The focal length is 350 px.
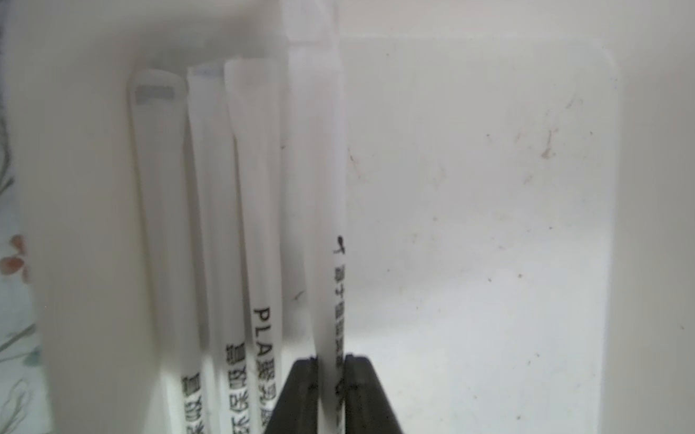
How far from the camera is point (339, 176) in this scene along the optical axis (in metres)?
0.10

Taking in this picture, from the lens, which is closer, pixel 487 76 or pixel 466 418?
pixel 487 76

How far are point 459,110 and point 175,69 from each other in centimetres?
8.5

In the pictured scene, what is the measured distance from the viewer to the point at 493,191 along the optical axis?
122 mm

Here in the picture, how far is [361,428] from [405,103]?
0.08 meters

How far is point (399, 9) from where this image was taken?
96 millimetres

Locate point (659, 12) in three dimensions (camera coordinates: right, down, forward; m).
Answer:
(0.098, -0.060, 0.106)

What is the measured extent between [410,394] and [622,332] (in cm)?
8.7

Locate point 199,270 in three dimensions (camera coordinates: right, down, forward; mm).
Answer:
(-43, 14, 106)

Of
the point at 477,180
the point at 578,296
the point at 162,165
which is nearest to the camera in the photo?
the point at 162,165

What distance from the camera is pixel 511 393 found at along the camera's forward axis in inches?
5.55

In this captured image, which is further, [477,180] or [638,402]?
[638,402]

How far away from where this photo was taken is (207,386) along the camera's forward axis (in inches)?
4.51

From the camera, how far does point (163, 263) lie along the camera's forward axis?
0.338 ft

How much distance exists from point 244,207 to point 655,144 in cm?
14.0

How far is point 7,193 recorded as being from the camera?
0.324 feet

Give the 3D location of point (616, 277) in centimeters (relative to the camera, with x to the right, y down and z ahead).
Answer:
(10.3, 2.1, 14.0)

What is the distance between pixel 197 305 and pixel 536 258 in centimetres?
11.6

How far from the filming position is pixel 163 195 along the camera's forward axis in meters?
0.10

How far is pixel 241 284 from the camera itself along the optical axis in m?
0.11

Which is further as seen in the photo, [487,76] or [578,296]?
[578,296]

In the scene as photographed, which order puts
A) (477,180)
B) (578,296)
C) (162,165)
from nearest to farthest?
(162,165) < (477,180) < (578,296)

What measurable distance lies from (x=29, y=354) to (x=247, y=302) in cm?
6.6
